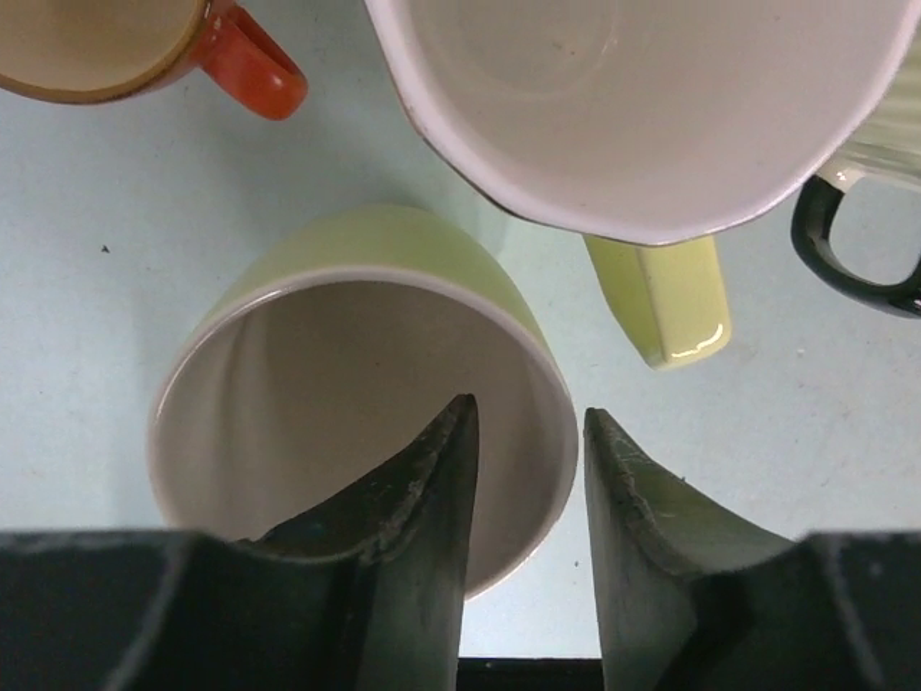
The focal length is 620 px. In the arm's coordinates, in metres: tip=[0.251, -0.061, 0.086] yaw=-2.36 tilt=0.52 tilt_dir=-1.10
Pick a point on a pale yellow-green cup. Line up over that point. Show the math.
Pale yellow-green cup: pixel (340, 375)
Going straight down, the gripper lands at: (527, 421)
Error right in the image ~ -0.051 m
Error up in the image ~ -0.009 m, after correcting for the viewing angle (in raw pixels, the point is above the landing spot)
Image right, in the arm's axes = (cos(yaw), sin(yaw)) = (cos(-2.36), sin(-2.36)) = (-0.710, -0.704)
Image up, in the arm's axes = (-sin(yaw), cos(yaw)) = (0.704, -0.710)
Move = error right * image right + error up * image up = -0.051 * (-0.710, -0.704) + (-0.009) * (0.704, -0.710) = (0.030, 0.042) m
Target = tip + move = (0.251, -0.061) + (0.030, 0.042) = (0.281, -0.019) m
Length of the move = sqrt(0.030**2 + 0.042**2) = 0.052 m
Lined up before moving (within 0.02 m)? 0.052 >= 0.02, so no
